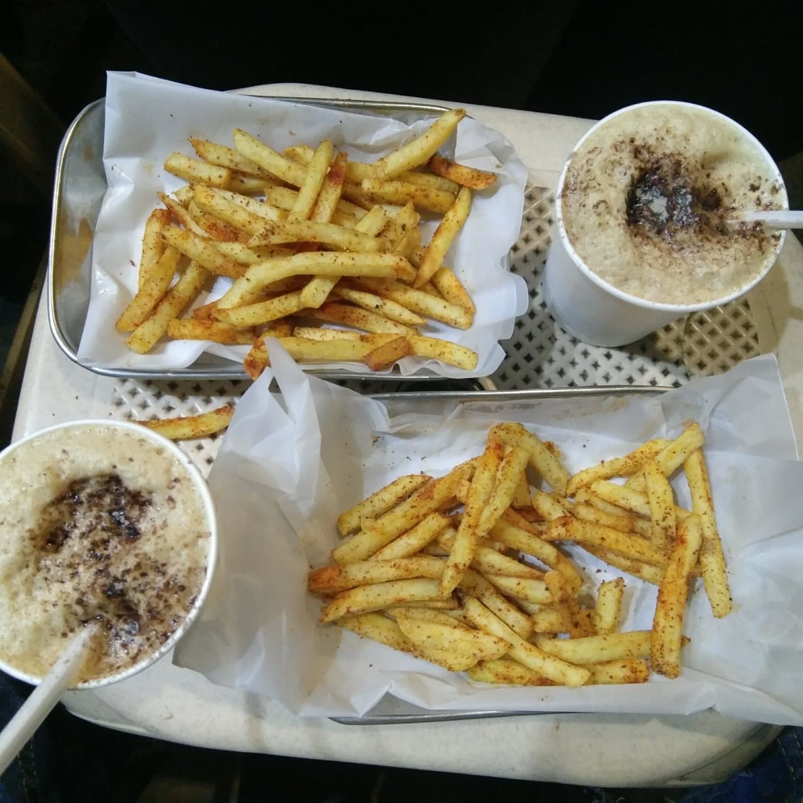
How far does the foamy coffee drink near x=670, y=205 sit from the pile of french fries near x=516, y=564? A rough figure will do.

My estimate is 149 millimetres.

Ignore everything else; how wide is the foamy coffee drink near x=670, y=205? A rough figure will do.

I'd say 85 millimetres.

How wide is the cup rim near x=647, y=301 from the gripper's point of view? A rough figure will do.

Something like 87 millimetres.

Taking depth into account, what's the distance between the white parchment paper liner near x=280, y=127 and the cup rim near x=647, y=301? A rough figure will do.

They're about 181 millimetres apart.

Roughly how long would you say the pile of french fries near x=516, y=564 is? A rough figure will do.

That's around 162 millimetres.

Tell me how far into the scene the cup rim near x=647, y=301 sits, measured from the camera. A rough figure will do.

Somewhere near 366 millimetres.

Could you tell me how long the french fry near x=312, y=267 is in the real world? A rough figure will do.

It's 74 millimetres long.

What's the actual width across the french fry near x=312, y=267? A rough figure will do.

My estimate is 9 millimetres.

